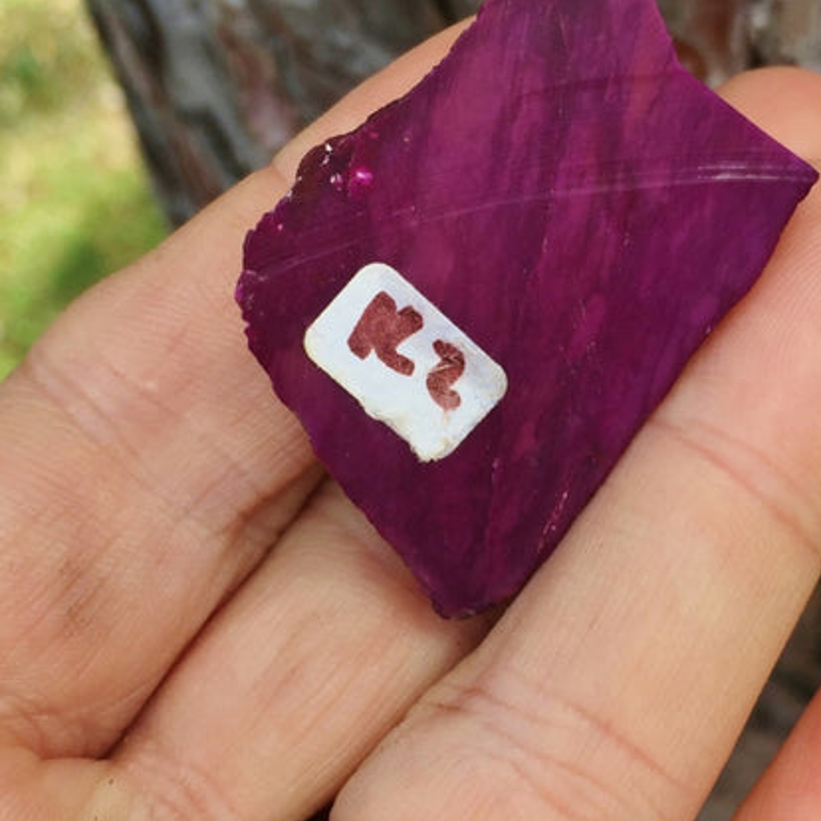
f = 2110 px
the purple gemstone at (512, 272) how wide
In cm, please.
3.1 centimetres wide.
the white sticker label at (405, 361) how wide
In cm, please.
0.9 centimetres wide.
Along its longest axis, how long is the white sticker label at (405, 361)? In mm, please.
Probably 13 millimetres.
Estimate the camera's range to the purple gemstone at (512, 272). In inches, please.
I'd say 6.0 inches.
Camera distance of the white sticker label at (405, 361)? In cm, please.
I'd estimate 15.1 centimetres.
